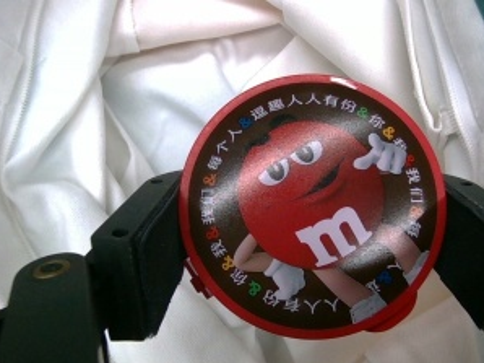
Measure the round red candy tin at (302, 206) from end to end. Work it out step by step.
Physical span ~ 5.8 cm
Edges: (181, 206), (444, 206)
Apparent span = 444 - 181 = 263 px
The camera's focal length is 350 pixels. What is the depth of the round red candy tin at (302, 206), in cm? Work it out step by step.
Depth = focal length * physical span / apparent span = 350 * 5.8 / 263 = 7.7 cm
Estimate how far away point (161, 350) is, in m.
0.144
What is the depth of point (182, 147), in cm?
22.3
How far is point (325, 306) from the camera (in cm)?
7.6
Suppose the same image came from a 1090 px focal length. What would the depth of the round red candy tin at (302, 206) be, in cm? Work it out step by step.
Depth = focal length * physical span / apparent span = 1090 * 5.8 / 263 = 24.0 cm
